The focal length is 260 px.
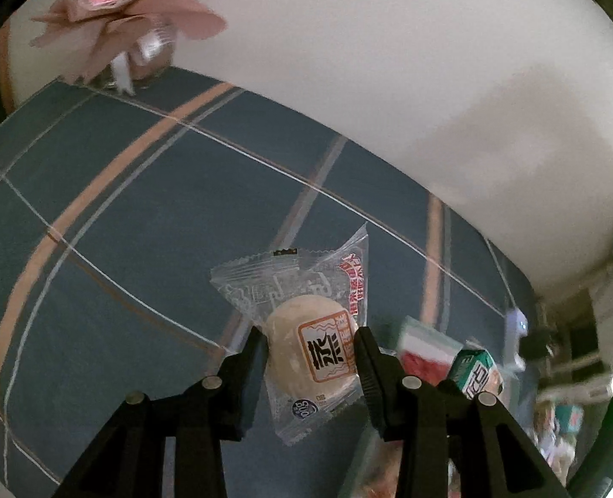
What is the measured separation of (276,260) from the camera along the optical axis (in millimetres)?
130

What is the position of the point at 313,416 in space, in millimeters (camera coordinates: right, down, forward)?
(3, 81, 108)

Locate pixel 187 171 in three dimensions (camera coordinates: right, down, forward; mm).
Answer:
(-134, -89, 264)

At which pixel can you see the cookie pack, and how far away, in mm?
[477,370], 154 mm

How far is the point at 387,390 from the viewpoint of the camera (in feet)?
0.24

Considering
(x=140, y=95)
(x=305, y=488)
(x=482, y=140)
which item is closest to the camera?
(x=305, y=488)

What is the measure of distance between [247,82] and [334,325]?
439 millimetres

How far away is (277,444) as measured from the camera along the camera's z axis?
174 mm

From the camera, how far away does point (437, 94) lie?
1.016ft

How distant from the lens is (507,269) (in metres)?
0.46

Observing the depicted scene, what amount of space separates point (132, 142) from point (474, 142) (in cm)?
50.0

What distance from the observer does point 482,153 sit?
1.141 feet

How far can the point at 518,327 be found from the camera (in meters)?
0.34

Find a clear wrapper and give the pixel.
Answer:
(296, 349)

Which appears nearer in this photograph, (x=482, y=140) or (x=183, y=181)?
(x=183, y=181)

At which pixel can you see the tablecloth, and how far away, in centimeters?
(138, 238), 21.1 centimeters

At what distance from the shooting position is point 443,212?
0.43 m

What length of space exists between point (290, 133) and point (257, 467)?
404 mm

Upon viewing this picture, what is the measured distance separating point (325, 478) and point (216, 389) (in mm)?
196
